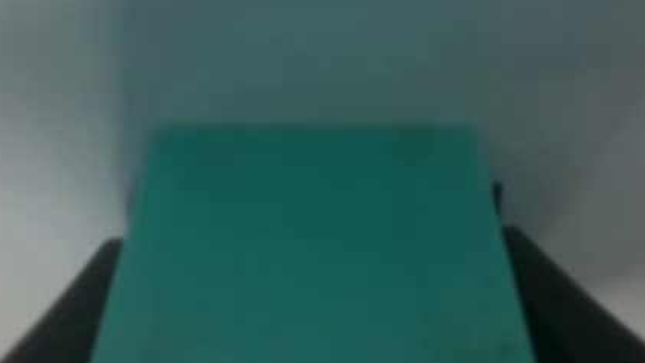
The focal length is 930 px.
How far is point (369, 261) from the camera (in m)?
0.10
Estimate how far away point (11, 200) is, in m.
0.12
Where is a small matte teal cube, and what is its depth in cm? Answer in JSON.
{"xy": [308, 266], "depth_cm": 9.8}
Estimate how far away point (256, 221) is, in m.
0.10
